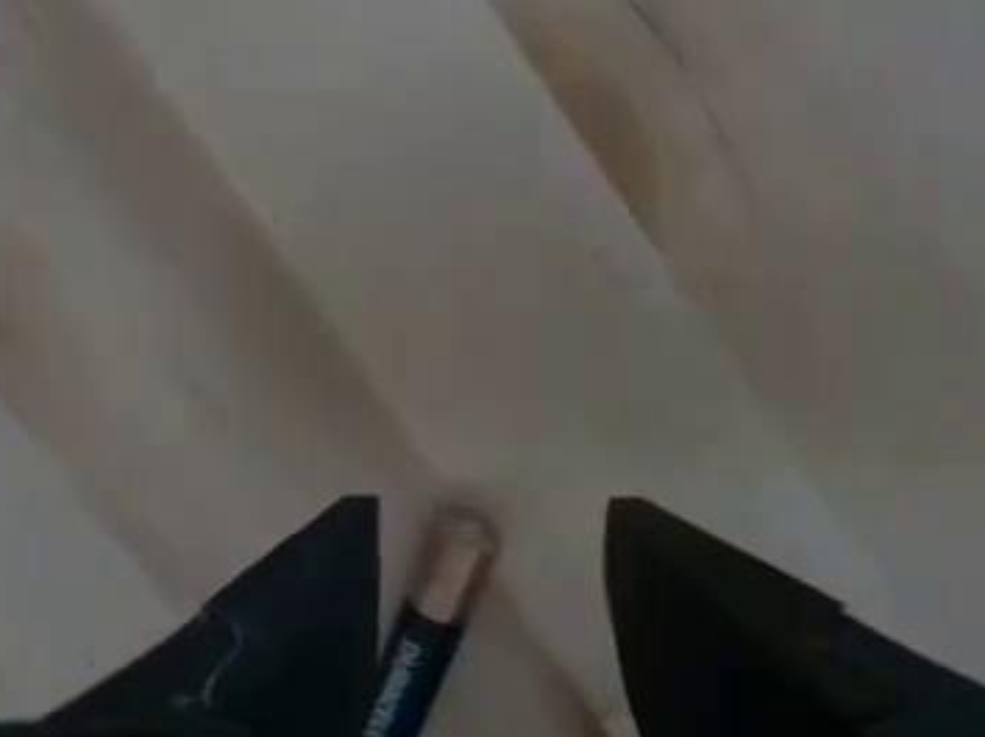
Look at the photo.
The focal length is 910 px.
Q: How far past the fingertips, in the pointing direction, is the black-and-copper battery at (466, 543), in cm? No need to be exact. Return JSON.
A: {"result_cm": 2}
